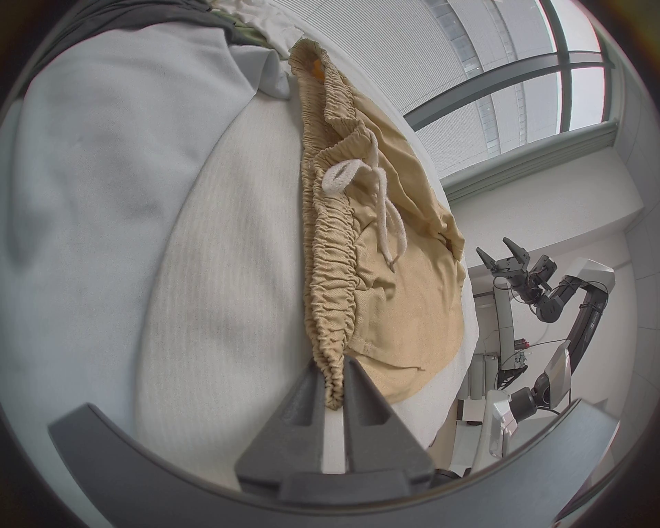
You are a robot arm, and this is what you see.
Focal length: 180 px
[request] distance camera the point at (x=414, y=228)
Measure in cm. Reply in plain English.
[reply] Along the camera's viewing axis, the point at (x=414, y=228) is 22.0 centimetres out.
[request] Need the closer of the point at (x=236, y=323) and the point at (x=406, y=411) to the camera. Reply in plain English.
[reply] Between the point at (x=236, y=323) and the point at (x=406, y=411), the one more in the foreground is the point at (x=236, y=323).
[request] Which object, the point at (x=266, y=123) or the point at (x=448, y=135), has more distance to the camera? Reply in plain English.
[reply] Comparing the point at (x=448, y=135) and the point at (x=266, y=123), the more distant object is the point at (x=448, y=135).
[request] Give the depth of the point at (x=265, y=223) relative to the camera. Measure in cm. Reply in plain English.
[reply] From the lens, the point at (x=265, y=223) is about 8.6 centimetres away.
